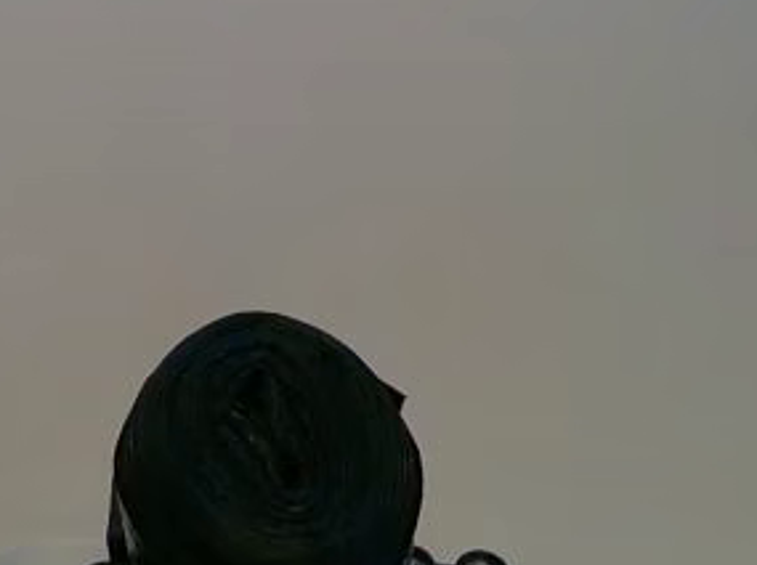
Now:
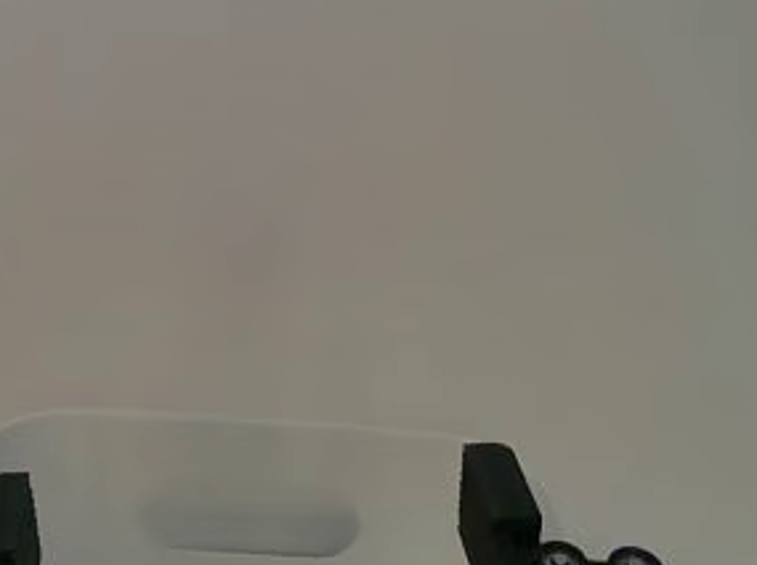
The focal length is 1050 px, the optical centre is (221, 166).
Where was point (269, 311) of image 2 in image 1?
hidden
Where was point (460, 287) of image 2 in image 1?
[427, 418]
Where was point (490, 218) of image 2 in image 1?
[453, 353]
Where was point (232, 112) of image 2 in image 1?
[211, 253]
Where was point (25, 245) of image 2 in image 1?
[13, 376]
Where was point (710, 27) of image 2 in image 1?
[651, 178]
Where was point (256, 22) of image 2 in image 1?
[234, 170]
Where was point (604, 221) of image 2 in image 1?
[561, 356]
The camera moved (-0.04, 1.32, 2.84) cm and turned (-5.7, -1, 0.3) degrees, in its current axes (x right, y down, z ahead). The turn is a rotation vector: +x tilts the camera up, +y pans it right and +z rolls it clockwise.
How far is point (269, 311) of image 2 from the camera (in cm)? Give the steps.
In image 1: hidden, so can't triangulate
Depth by eye ≈ 42.3 cm
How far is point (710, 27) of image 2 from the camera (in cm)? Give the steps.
In image 1: (651, 178)
Lens distortion: small
Without the rotation = (651, 178) rotated by (5.7, 1, -0.3) degrees = (674, 71)
Parallax in y = 71 − 27 = 44 px
Pixels from centre = 71 − 166 = -95 px
Depth = (focal length × move down − pixels from centre × move ahead) / parallax = (1050 × 1.32 − (-95) × 2.84) / 44 = (1386 − (-269.8)) / 44 = 1655.8 / 44 = 37.6 cm
